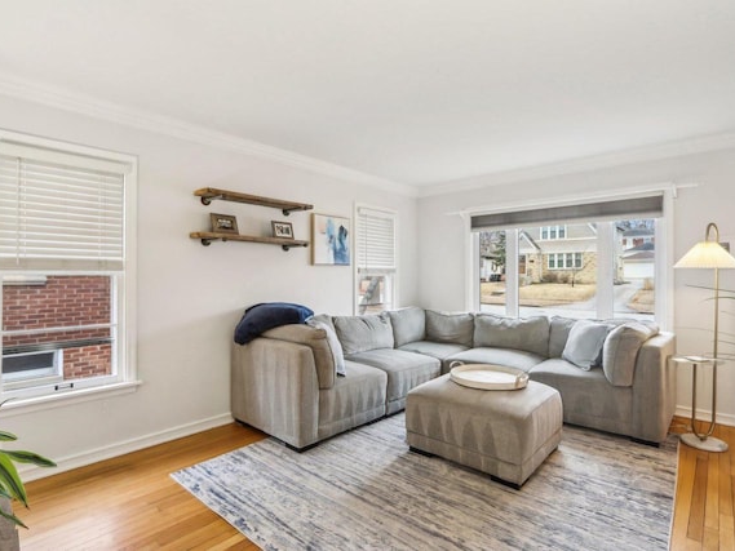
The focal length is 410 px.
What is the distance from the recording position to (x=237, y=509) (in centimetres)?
219

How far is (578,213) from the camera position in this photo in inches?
166

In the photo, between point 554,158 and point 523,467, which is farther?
point 554,158

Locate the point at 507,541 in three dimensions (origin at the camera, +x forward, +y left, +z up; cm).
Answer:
(196, -66, -126)

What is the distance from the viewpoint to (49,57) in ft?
7.08

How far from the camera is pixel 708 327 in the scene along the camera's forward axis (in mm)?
3577

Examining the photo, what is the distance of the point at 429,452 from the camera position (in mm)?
2792

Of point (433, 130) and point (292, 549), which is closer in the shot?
point (292, 549)

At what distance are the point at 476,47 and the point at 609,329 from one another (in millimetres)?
2581

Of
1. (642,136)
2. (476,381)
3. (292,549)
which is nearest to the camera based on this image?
(292,549)

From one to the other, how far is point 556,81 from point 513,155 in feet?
4.98

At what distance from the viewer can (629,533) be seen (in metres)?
2.03

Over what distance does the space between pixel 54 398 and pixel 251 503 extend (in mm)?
1440

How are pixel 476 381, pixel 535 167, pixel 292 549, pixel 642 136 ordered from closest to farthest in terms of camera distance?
pixel 292 549
pixel 476 381
pixel 642 136
pixel 535 167

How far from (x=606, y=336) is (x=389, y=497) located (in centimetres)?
230

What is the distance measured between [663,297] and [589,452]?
5.75 feet

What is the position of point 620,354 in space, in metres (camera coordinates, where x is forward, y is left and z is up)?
(3.13, -1.89, -0.59)

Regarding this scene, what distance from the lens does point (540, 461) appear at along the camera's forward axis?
2.64 m

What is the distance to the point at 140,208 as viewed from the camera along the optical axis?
2.91m

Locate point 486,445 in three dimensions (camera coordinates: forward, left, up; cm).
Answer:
(251, -72, -103)

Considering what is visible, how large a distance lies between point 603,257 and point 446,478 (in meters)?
2.85

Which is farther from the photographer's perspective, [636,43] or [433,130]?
[433,130]

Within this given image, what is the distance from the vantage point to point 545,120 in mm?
3116
